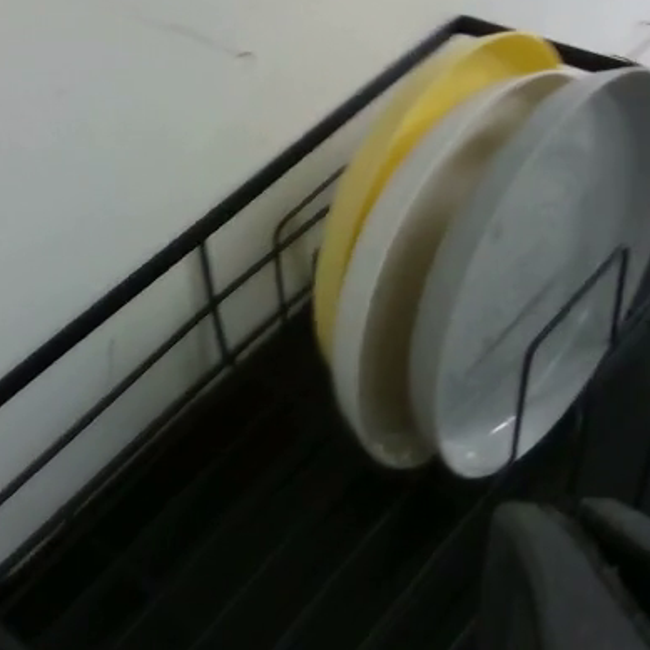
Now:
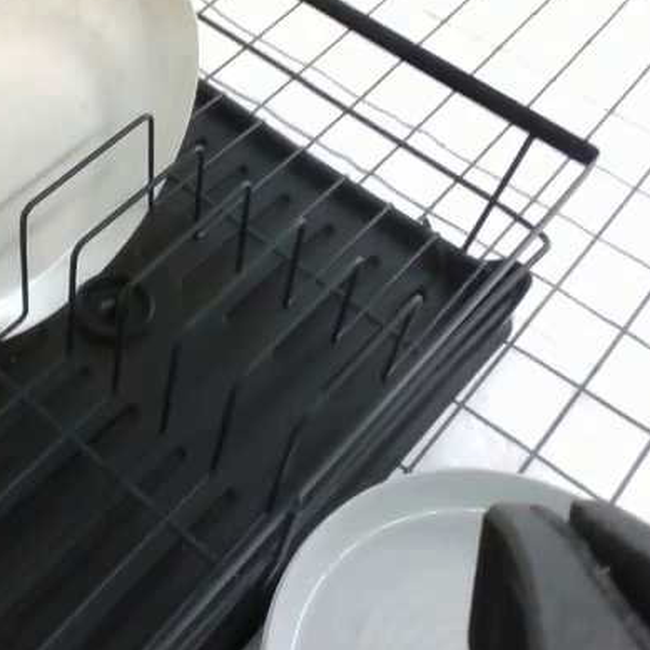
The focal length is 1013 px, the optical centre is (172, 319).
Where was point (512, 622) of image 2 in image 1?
on the gripper
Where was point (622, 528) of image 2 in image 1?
on the gripper
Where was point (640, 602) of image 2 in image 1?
on the gripper
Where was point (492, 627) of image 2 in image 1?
on the gripper
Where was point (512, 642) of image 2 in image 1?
on the gripper
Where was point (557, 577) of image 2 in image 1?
on the gripper
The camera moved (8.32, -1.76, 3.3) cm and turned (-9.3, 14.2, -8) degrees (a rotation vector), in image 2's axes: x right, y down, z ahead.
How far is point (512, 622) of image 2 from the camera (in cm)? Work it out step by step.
Same point in image 1: it moves with the camera, so can't triangulate
Depth ≈ 10.1 cm
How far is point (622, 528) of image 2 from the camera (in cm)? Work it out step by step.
Same point in image 1: it moves with the camera, so can't triangulate
Depth ≈ 10.5 cm
